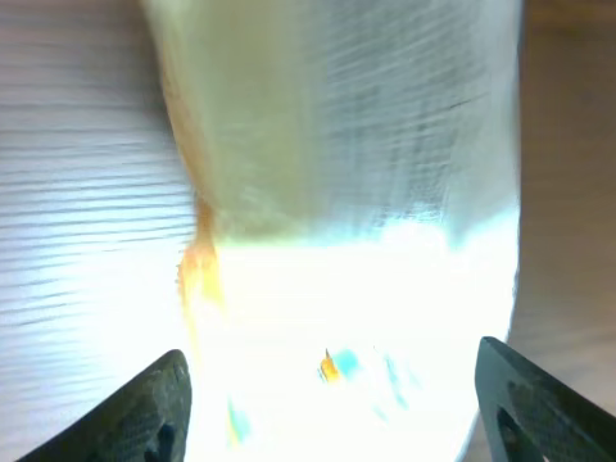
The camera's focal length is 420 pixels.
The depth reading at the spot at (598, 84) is 17.0cm.
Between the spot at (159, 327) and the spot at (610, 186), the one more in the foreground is the spot at (159, 327).
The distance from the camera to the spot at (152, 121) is 13.5cm.
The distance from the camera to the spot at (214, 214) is 15.1cm.
